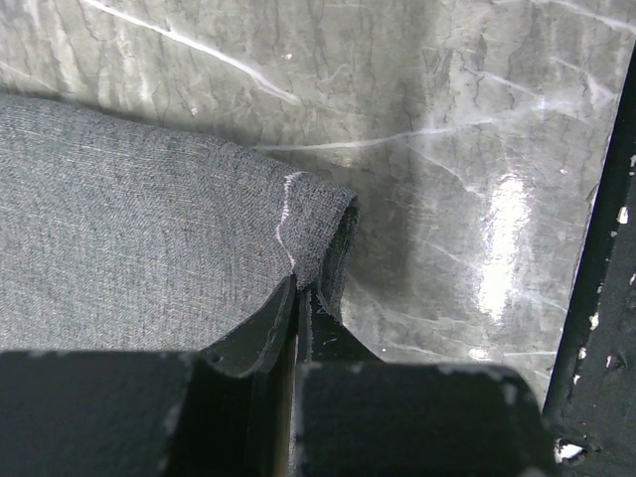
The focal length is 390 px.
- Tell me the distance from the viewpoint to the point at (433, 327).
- 0.155 m.
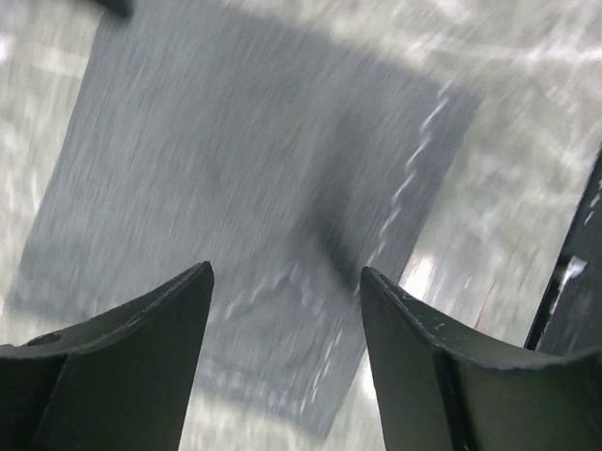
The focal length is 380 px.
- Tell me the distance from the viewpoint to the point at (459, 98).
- 0.241 m.
